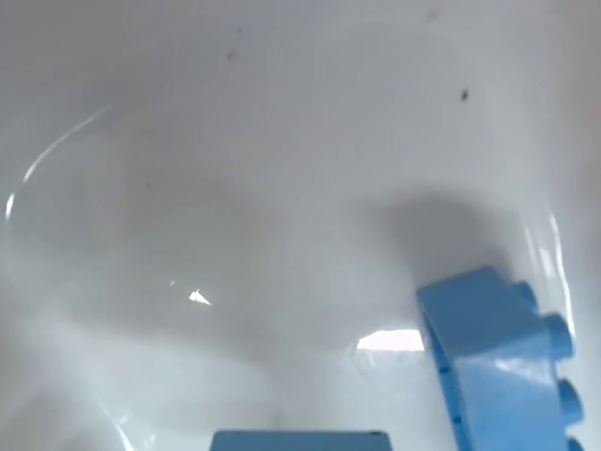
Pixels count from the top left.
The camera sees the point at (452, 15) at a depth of 0.098 metres.
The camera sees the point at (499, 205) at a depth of 0.109 metres.
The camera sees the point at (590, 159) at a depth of 0.107 metres.
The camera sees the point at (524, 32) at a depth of 0.099 metres.
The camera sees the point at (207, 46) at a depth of 0.102 metres.
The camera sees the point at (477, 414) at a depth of 0.090 metres.
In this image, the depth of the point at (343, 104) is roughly 0.103 metres.
